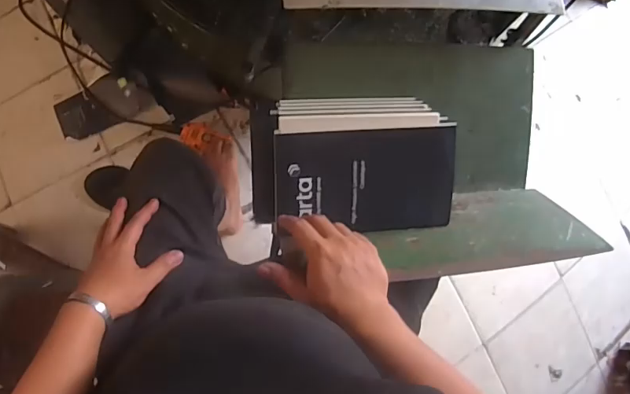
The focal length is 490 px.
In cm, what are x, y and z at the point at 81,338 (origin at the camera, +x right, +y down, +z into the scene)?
(-22.9, 14.9, 43.9)

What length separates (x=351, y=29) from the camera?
914 mm

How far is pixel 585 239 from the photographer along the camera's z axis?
619mm

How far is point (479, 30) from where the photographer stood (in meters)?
0.980

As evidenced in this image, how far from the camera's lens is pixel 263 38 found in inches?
35.82

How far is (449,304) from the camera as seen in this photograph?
112.0cm

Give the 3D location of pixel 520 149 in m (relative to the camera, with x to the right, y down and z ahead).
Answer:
(0.359, -0.073, 0.785)

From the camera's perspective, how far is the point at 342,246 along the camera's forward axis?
0.520 metres

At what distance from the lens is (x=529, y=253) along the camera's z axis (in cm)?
60.1

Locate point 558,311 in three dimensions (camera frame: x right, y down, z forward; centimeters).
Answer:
(62.9, 29.1, 110.4)

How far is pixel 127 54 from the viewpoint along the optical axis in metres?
1.100

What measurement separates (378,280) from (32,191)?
0.901 m

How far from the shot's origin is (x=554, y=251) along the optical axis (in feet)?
1.975

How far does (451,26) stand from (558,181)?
20.42 inches
